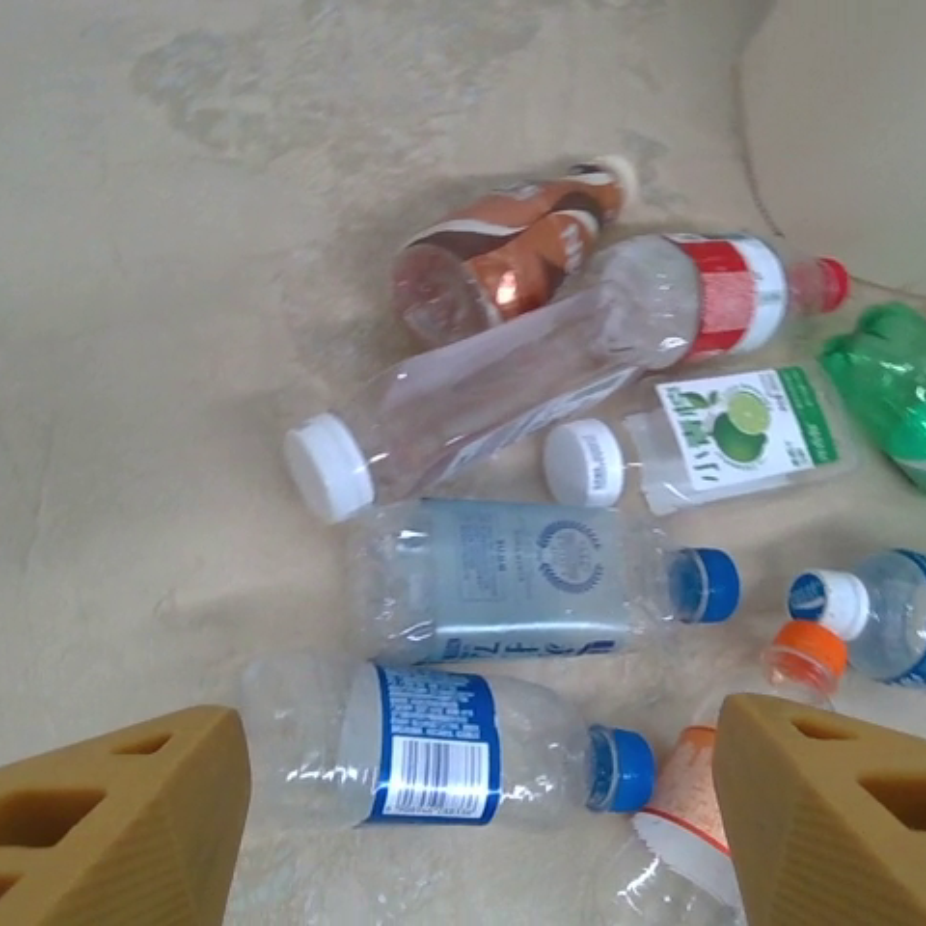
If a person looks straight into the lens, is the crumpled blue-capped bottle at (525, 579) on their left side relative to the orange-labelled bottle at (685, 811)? no
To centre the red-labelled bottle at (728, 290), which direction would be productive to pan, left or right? right
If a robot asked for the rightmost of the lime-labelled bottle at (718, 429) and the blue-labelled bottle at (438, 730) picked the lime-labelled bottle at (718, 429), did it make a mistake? no
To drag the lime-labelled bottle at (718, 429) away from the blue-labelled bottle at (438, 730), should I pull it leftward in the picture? no
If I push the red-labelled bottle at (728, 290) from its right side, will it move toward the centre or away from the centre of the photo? toward the centre
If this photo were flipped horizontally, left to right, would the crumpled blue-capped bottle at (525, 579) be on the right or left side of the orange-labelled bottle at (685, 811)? right
